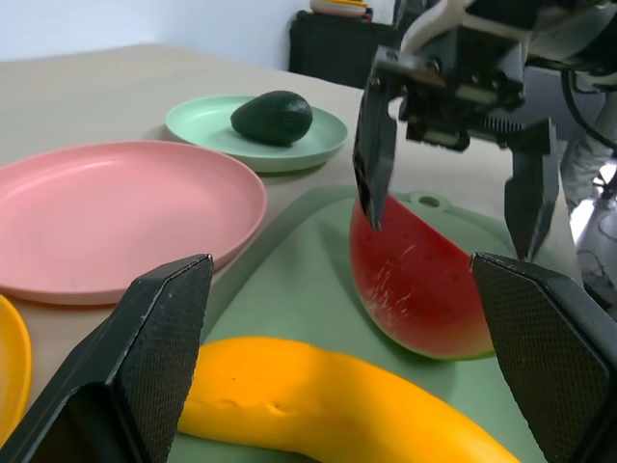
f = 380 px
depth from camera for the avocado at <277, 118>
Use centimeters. 40
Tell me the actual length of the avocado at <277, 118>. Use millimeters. 91
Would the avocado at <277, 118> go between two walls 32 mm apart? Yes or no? No.
